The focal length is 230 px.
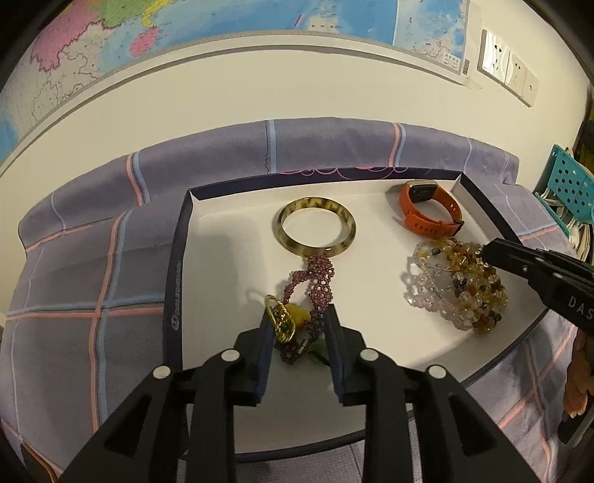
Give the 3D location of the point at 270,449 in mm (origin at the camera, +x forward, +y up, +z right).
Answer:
(88, -102, -14)

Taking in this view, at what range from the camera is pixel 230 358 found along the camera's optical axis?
0.07 metres

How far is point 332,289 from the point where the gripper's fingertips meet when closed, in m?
0.03

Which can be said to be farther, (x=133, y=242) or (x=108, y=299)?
(x=133, y=242)

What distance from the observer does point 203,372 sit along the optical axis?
66 millimetres

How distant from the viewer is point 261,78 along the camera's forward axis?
0.19 meters

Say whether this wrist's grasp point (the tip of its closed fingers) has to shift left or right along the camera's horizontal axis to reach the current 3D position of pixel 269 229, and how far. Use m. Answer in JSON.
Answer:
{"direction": "left", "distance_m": 0.022}

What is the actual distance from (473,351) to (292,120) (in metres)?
0.29

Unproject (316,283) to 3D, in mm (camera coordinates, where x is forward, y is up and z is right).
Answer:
(148, -17, 12)

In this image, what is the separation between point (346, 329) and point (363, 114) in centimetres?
27.1

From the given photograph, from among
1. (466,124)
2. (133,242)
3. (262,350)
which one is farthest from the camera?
(466,124)

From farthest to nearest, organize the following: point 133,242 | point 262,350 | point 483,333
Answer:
point 133,242, point 483,333, point 262,350

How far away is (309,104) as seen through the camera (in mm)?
226

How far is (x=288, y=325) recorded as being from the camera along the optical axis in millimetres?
123

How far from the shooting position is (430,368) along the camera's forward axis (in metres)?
0.06

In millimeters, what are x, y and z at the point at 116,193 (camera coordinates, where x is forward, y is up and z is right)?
(212, 80, -228)

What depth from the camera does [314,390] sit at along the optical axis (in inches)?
4.34

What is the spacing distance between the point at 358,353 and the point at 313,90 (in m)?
0.27

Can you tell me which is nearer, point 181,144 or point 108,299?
point 108,299

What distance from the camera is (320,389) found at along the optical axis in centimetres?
11.0

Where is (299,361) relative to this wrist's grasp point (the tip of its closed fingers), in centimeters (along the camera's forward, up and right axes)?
(-1.0, -2.5, 0.1)

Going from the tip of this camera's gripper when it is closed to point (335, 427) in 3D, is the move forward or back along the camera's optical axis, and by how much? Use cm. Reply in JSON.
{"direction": "back", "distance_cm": 3.4}

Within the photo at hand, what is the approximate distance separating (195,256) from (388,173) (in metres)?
0.19

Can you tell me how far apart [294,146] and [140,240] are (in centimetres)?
19.2

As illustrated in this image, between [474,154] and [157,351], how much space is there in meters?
0.51

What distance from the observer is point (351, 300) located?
0.14 meters

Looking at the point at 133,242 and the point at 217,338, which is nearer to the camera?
the point at 217,338
